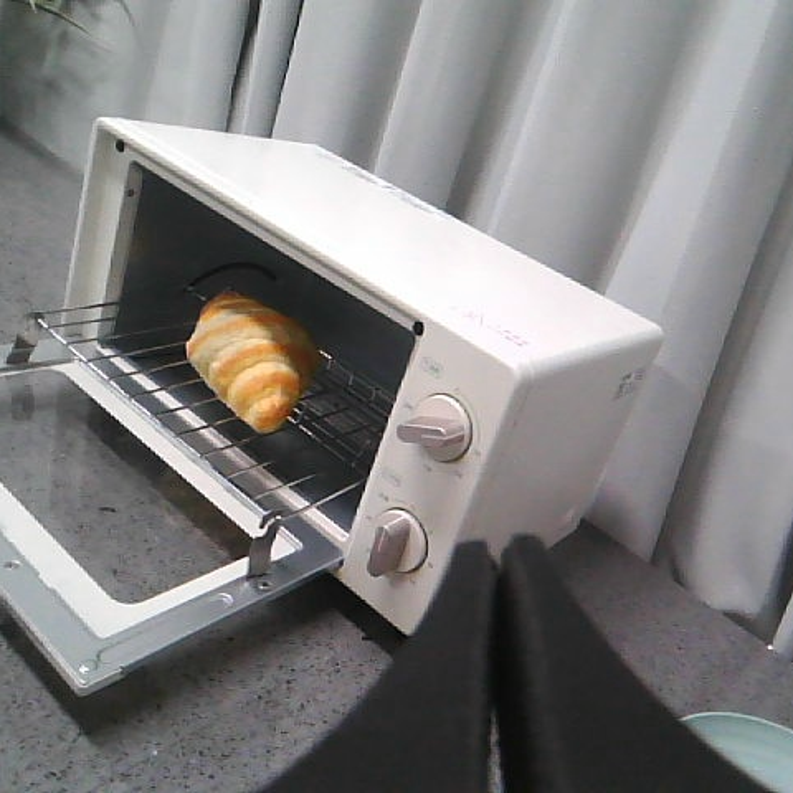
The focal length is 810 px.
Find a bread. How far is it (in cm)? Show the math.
Pixel: (248, 351)
Edge pixels: (197, 325), (301, 392)
Size in pixels = √((301 - 197)² + (392 - 325)²) = 124 px
Physical size ≈ 8.5 cm
Distance = focal length · physical size / size in pixels = 810 · 8.5 / 124 = 55.5 cm
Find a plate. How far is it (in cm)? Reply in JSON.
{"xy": [770, 752], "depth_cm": 51.1}
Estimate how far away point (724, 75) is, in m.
0.613
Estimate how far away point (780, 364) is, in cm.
65.6
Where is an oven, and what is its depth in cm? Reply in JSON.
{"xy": [461, 412], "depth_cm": 42.2}
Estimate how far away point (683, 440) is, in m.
0.687
